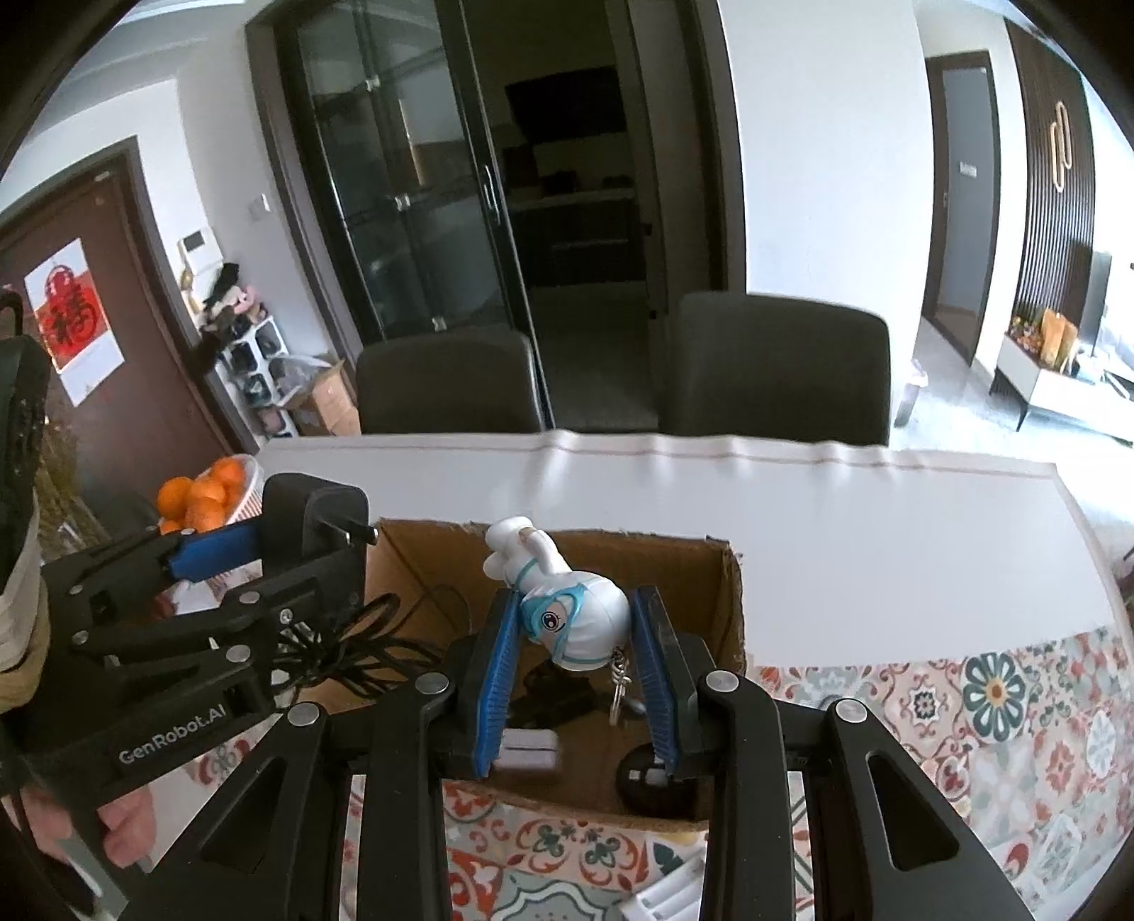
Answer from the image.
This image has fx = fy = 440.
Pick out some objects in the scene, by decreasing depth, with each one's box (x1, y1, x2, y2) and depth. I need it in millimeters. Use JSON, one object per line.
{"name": "cardboard box", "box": [284, 362, 360, 436], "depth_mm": 1612}
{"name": "dark gray chair", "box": [356, 326, 549, 434], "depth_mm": 616}
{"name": "dark gray chair", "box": [662, 292, 891, 446], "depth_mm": 613}
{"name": "orange fruit", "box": [209, 457, 245, 495], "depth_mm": 535}
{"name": "orange fruit", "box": [188, 475, 227, 509], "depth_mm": 455}
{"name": "cardboard box", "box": [306, 521, 745, 832], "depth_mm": 248}
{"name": "round black object", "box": [616, 744, 697, 820], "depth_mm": 229}

